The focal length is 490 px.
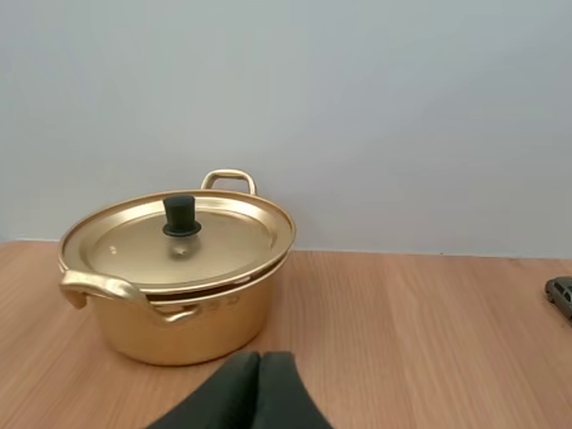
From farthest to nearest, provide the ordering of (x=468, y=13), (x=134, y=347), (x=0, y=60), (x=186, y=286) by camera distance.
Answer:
(x=0, y=60), (x=468, y=13), (x=134, y=347), (x=186, y=286)

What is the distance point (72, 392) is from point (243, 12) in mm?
319

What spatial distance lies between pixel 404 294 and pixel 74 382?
10.62 inches

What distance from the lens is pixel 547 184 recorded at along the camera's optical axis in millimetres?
459

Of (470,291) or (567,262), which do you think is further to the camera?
(567,262)

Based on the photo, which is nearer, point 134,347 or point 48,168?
point 134,347

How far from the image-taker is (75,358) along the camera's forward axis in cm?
35.4

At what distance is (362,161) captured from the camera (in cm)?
46.6

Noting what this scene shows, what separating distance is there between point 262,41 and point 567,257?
0.369m

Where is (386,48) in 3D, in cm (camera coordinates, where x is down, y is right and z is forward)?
(-14.0, 8.6, 42.3)

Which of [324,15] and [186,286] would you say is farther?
[324,15]

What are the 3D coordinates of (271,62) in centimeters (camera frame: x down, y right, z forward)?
(-13.1, -1.2, 43.6)

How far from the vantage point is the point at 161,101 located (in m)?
0.458

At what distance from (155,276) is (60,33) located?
0.838 feet

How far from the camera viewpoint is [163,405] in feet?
1.017

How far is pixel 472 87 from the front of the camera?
43.0 cm

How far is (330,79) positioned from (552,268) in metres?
0.285

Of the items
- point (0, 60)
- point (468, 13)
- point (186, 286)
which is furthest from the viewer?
point (0, 60)

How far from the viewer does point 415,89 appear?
0.435 meters

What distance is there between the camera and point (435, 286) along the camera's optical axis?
0.441 metres

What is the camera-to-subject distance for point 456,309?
405 millimetres

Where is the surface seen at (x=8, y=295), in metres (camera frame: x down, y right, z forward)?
(0.071, -0.240, 0.434)

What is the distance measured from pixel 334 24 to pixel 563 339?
31.5 cm
